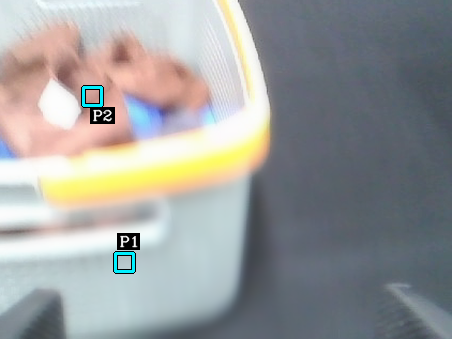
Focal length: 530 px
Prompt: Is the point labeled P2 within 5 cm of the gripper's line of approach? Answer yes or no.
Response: No.

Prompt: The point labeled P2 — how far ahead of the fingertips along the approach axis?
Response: 43.0 cm.

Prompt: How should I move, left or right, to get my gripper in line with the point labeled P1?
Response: Left.

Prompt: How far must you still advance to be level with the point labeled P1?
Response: 22.2 cm.

